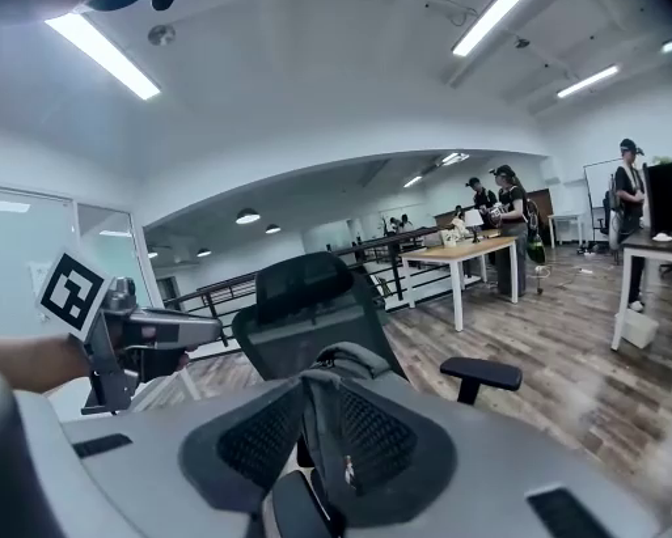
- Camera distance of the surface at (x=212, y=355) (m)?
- 2.45m from the camera.
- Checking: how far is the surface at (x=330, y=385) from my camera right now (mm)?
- Depth: 289mm.
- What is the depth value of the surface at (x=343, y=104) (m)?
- 2.51m from the camera.
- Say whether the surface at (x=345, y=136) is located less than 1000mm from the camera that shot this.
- No.
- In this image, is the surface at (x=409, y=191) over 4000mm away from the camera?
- Yes.
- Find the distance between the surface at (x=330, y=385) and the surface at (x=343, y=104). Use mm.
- Close to 3461mm.
